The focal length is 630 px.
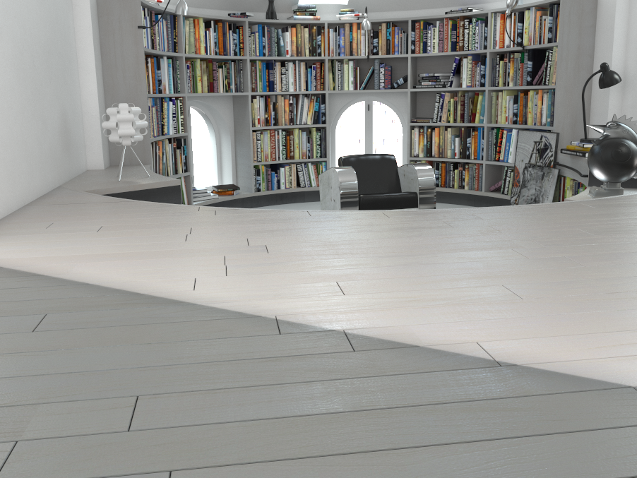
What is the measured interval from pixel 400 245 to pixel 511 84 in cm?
459

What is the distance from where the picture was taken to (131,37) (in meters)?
5.04

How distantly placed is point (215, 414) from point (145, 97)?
176 inches

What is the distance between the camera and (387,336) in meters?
1.49

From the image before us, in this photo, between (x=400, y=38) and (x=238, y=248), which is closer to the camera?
(x=238, y=248)

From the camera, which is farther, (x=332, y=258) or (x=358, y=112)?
(x=358, y=112)

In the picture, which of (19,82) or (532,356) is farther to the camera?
(19,82)

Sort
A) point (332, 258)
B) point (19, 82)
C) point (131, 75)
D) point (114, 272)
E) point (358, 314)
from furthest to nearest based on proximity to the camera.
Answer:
point (131, 75)
point (19, 82)
point (332, 258)
point (114, 272)
point (358, 314)

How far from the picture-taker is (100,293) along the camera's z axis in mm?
1839

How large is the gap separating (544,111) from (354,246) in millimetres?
4351

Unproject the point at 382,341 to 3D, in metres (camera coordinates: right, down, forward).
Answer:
(0.15, 0.24, 1.46)

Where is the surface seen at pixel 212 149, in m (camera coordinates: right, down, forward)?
(-2.94, -2.50, 17.31)

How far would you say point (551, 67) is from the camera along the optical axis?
18.9ft

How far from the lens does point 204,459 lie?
3.29 feet

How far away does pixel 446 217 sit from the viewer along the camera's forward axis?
2856mm

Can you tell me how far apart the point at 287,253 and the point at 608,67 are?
411 centimetres

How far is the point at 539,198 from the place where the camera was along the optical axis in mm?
5880

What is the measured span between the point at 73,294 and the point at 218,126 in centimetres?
551

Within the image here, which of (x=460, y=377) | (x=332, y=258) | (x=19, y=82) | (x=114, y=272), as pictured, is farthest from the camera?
(x=19, y=82)

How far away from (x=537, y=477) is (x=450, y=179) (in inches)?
249

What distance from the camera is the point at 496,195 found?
664cm

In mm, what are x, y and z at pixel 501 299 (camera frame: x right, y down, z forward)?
(500, 166, 1731)

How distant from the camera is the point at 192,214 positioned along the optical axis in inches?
119
